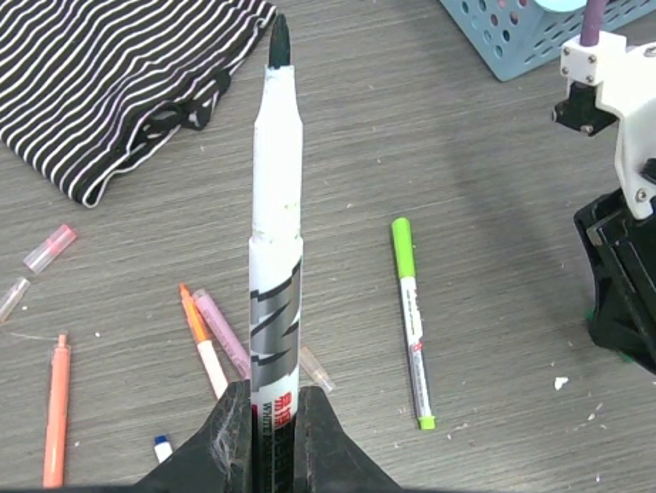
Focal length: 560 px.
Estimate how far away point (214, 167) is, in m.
0.41
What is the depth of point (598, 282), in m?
0.31
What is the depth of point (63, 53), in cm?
42.0
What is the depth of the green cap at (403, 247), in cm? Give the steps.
Real size ≈ 4.1 cm
Opposite edges: (400, 218), (407, 276)
Size in pixels = √((407 - 400)² + (276 - 218)²) = 58 px
Distance from the camera = focal length × real size / size in pixels = 560 × 4.1 / 58 = 39.6 cm
